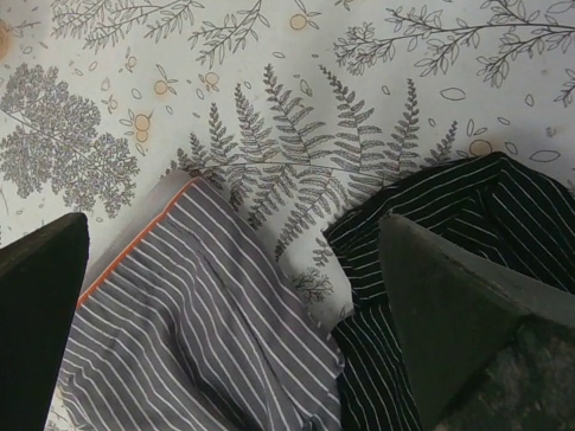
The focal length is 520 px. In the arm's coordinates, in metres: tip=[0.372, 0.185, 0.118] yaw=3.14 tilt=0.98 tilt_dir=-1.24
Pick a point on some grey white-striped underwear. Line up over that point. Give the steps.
Grey white-striped underwear: at (203, 360)
Where the gripper would land: (340, 202)
Gap right in the picture ≈ -0.058 m
Gap up in the picture ≈ -0.075 m
Picture right, in the arm's axes = (cos(yaw), sin(yaw)) = (cos(3.14), sin(3.14)) = (-1.000, 0.002)
Picture up, in the arm's axes = (-sin(yaw), cos(yaw)) = (-0.002, -1.000)
Move = gap right × picture right + gap up × picture up = -0.058 × (-1.000, 0.002) + (-0.075) × (-0.002, -1.000) = (0.058, 0.075) m
Goal = tip + move = (0.372, 0.185) + (0.058, 0.075) = (0.430, 0.260) m
Length of the move = √(0.058² + 0.075²) = 0.095 m
Already lined up (within 0.02 m)? 0.095 ≥ 0.02, so no
